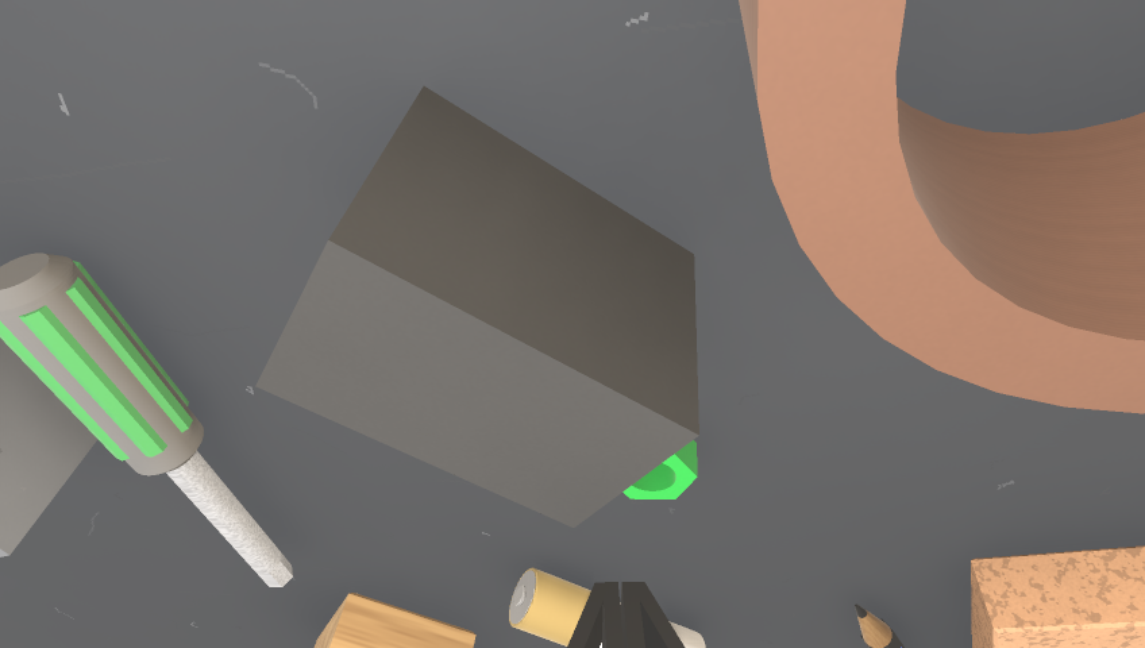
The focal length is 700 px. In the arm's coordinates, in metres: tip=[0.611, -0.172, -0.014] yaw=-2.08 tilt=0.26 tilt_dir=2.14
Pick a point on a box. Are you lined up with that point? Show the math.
Box: pixel (1060, 600)
Spot straight below the gripper: (631, 397)
Offset right in the image ≈ 0.113 m
Offset up in the image ≈ -0.048 m
Image right, in the arm's axes = (cos(yaw), sin(yaw)) = (cos(-2.08), sin(-2.08)) = (-0.487, -0.873)
Image up, in the arm's axes = (-sin(yaw), cos(yaw)) = (0.873, -0.487)
Move = offset right × image right + offset up × image up = 0.113 × (-0.487, -0.873) + (-0.048) × (0.873, -0.487) = (-0.097, -0.075) m
Target = tip + move = (0.611, -0.172) + (-0.097, -0.075) = (0.514, -0.247) m
Distance to move = √((-0.097)² + (-0.075)²) = 0.123 m
Lined up (within 0.02 m)? 0.123 ≥ 0.02, so no
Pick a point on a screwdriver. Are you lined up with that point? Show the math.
Screwdriver: pixel (120, 392)
Spot straight below the gripper: (631, 397)
Offset right in the image ≈ -0.116 m
Offset up in the image ≈ 0.004 m
Image right, in the arm's axes = (cos(yaw), sin(yaw)) = (cos(-2.08), sin(-2.08)) = (-0.487, -0.873)
Image up, in the arm's axes = (-sin(yaw), cos(yaw)) = (0.873, -0.487)
Move = offset right × image right + offset up × image up = -0.116 × (-0.487, -0.873) + 0.004 × (0.873, -0.487) = (0.060, 0.099) m
Target = tip + move = (0.611, -0.172) + (0.060, 0.099) = (0.671, -0.073) m
Distance to move = √(0.060² + 0.099²) = 0.116 m
Lined up (within 0.02 m)? 0.116 ≥ 0.02, so no
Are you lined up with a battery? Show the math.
Battery: pixel (561, 609)
Spot straight below the gripper: (631, 397)
Offset right in the image ≈ -0.015 m
Offset up in the image ≈ -0.085 m
Image right, in the arm's axes = (cos(yaw), sin(yaw)) = (cos(-2.08), sin(-2.08)) = (-0.487, -0.873)
Image up, in the arm's axes = (-sin(yaw), cos(yaw)) = (0.873, -0.487)
Move = offset right × image right + offset up × image up = -0.015 × (-0.487, -0.873) + (-0.085) × (0.873, -0.487) = (-0.067, 0.054) m
Target = tip + move = (0.611, -0.172) + (-0.067, 0.054) = (0.544, -0.118) m
Distance to move = √((-0.067)² + 0.054²) = 0.086 m
Lined up (within 0.02 m)? 0.086 ≥ 0.02, so no
